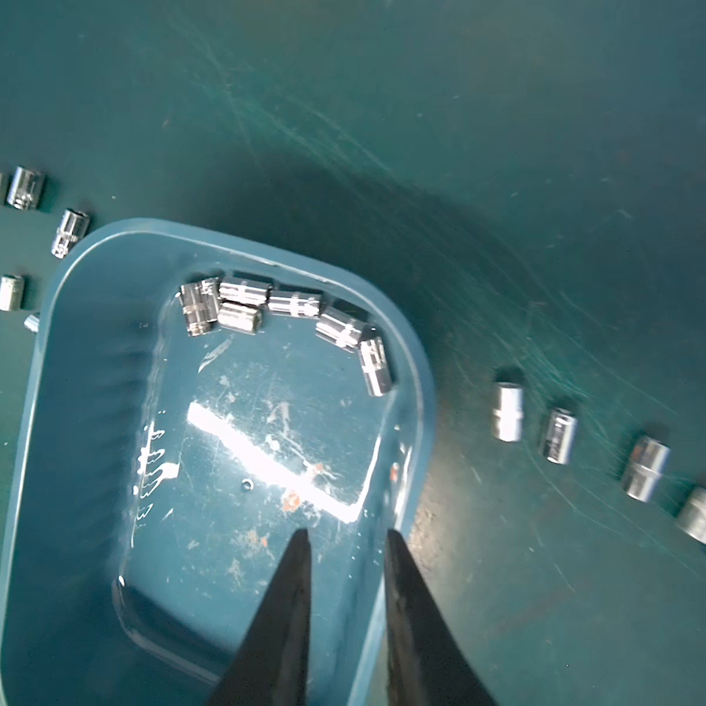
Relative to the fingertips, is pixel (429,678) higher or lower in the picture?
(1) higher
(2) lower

2

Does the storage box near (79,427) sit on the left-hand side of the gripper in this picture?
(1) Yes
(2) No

1

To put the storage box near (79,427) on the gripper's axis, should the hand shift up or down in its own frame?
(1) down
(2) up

1

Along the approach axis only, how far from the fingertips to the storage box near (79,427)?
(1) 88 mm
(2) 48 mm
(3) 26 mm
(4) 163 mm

1

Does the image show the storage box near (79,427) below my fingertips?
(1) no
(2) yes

1

